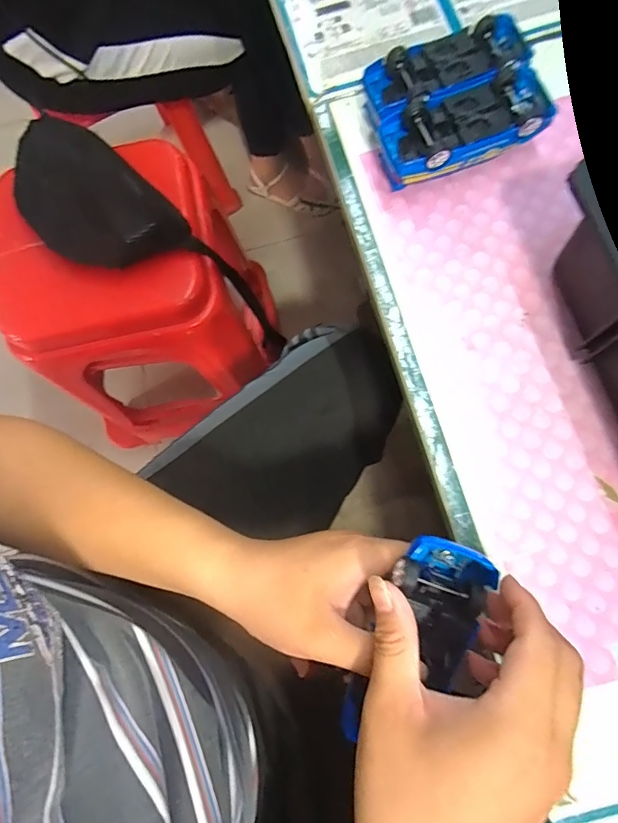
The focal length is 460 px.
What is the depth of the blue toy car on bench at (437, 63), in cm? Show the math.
Edge pixels: (365, 95), (519, 30)
Actual size: about 14.3 cm
Apparent size = sqrt((519 - 365)^2 + (95 - 30)^2) = 167 px
Depth = focal length * actual size / apparent size = 460 * 14.3 / 167 = 39.4 cm
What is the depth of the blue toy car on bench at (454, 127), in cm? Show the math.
Edge pixels: (379, 158), (547, 94)
Actual size: about 14.7 cm
Apparent size = sqrt((547 - 379)^2 + (158 - 94)^2) = 180 px
Depth = focal length * actual size / apparent size = 460 * 14.7 / 180 = 37.6 cm
